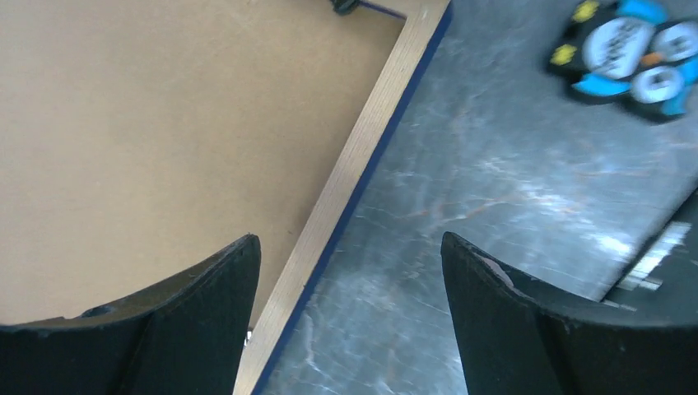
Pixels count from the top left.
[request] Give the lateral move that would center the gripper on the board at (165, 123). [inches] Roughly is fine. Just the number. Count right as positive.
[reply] -5
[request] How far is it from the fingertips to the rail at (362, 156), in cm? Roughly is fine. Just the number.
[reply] 7
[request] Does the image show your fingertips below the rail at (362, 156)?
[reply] yes
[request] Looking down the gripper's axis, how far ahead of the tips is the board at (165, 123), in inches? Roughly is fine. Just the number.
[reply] 5
